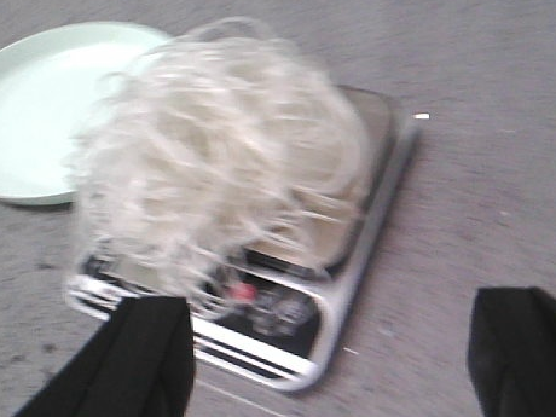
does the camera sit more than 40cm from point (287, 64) No
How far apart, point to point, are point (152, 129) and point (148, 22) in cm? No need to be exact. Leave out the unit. 26
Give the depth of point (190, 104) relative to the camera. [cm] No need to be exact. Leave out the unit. 30
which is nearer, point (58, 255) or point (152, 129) point (152, 129)
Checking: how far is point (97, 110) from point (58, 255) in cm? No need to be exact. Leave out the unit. 12
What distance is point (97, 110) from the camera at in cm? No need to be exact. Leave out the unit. 45
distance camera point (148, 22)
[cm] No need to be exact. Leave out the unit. 52
